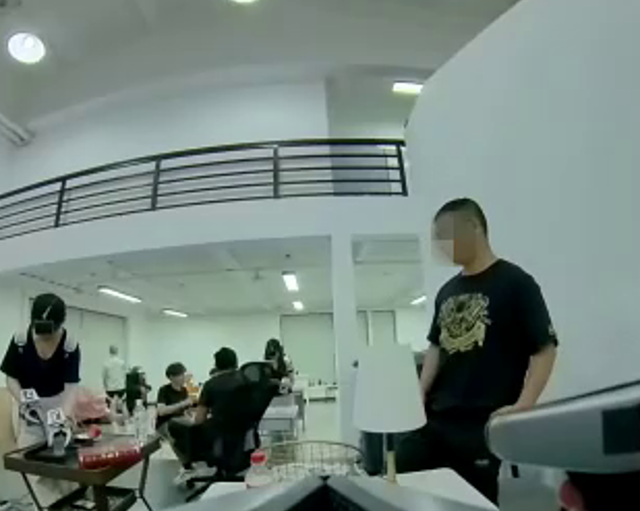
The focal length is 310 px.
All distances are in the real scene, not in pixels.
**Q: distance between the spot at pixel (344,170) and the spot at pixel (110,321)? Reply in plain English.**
Just about 6.51 meters.

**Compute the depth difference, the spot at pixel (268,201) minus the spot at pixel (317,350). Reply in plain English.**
That's about -3.50 meters.

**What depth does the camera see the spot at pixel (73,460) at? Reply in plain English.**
About 0.98 meters from the camera.

